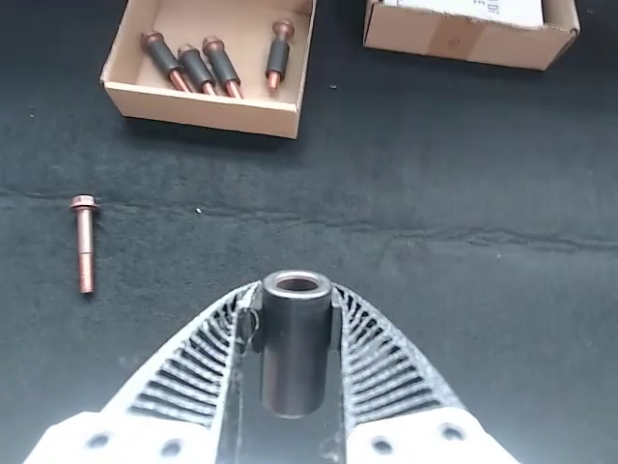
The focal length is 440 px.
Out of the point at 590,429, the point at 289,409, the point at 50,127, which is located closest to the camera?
the point at 289,409

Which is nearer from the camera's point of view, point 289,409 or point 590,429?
point 289,409

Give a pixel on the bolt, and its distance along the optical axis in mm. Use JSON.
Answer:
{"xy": [83, 243], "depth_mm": 338}

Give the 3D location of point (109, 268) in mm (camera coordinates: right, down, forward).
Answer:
(-154, 32, 344)

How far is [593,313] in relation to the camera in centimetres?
34.3

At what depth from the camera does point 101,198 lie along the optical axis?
0.368m

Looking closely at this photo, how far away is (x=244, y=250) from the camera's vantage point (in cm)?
35.3

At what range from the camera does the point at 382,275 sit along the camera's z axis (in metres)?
0.349

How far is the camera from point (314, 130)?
402 millimetres

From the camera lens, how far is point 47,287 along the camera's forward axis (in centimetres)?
33.6

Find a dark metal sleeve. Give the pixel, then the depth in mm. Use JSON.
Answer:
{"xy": [296, 340], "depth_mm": 119}

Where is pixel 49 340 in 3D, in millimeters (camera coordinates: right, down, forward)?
(-186, 82, 319)

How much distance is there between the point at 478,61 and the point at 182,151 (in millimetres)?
298

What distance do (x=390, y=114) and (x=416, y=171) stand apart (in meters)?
0.064

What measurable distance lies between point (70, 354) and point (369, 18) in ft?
1.225

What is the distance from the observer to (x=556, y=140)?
0.408m

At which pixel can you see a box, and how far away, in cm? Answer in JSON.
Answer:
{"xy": [194, 105], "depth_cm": 35.7}

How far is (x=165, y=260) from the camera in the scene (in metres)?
0.348

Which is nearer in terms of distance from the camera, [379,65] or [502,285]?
[502,285]

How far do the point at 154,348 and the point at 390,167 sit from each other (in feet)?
0.795
